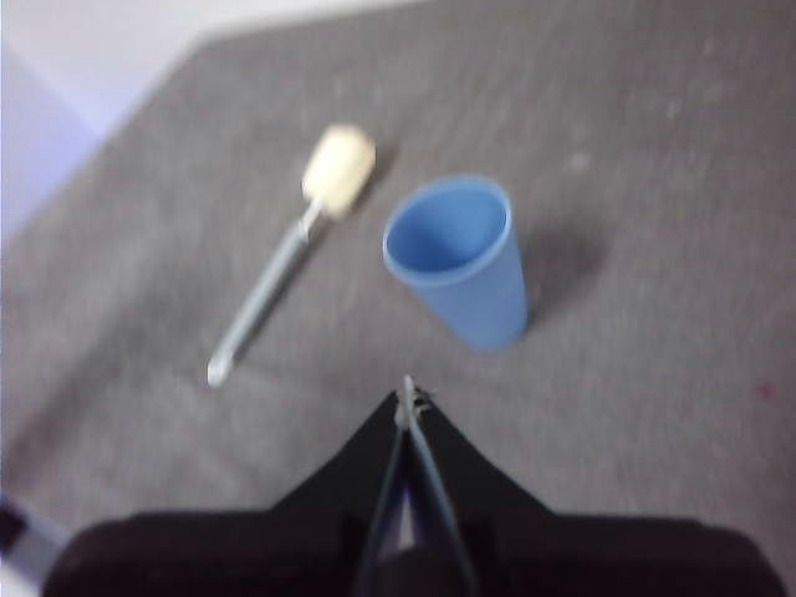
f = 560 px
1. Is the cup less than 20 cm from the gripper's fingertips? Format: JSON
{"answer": false}
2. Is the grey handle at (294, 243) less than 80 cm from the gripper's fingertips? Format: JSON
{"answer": true}
